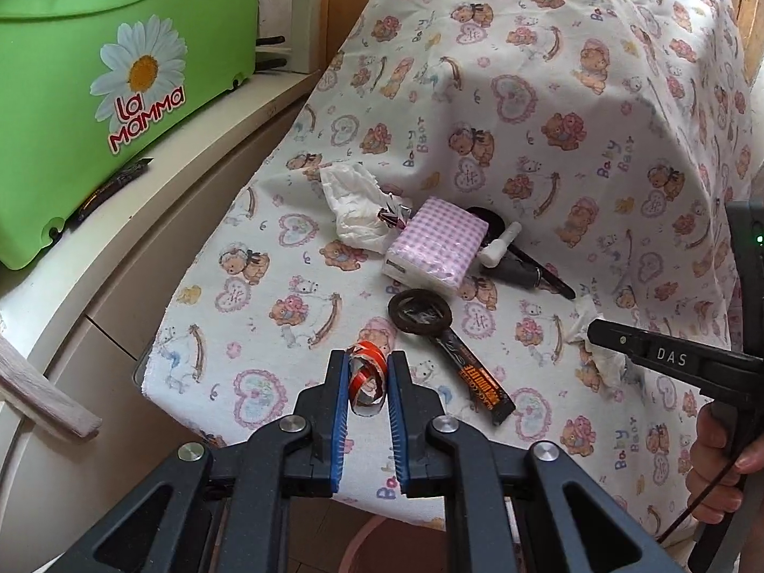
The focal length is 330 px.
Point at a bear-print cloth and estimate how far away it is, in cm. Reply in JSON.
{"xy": [608, 93], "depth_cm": 15.8}
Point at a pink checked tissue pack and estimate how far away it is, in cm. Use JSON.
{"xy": [435, 252], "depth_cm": 21.4}
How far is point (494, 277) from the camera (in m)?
0.243
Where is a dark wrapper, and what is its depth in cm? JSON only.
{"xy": [451, 346], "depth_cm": 19.9}
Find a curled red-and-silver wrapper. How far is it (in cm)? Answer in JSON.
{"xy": [365, 379], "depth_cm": 10.8}
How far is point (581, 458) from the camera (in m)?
0.159
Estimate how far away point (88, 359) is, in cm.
20.9
